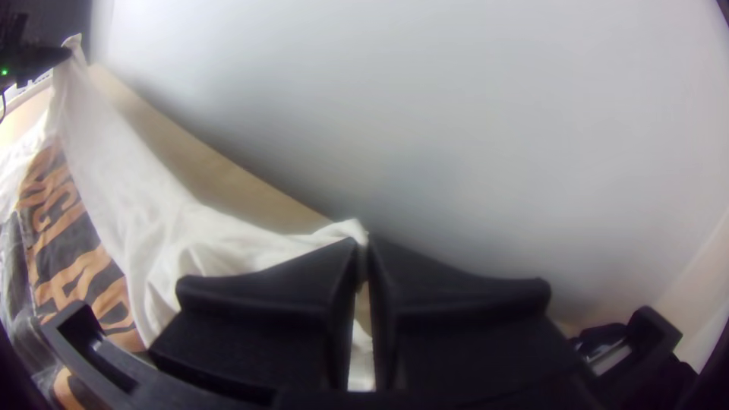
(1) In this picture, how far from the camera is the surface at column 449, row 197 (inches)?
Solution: 12.4in.
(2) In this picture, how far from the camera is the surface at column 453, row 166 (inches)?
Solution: 11.7in.
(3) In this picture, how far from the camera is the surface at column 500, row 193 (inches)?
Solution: 11.4in.
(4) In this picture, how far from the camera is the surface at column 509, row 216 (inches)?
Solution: 11.7in.
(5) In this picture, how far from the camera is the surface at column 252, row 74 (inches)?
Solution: 13.2in.
